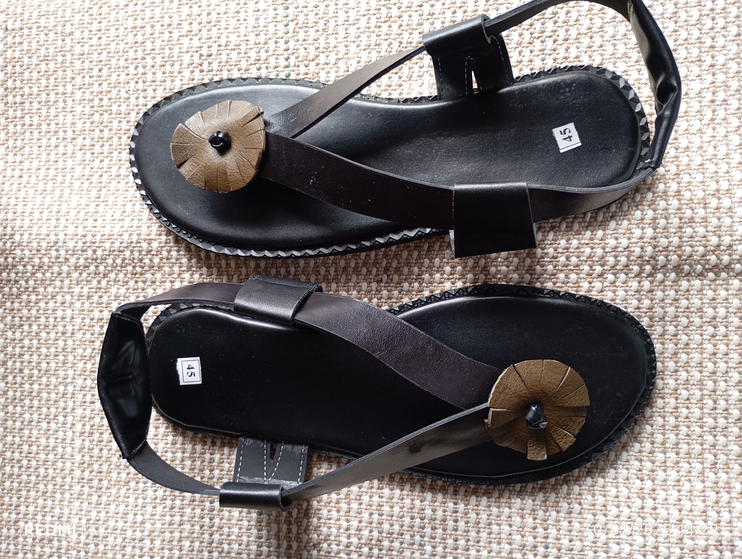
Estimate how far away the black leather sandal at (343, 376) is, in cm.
33.1
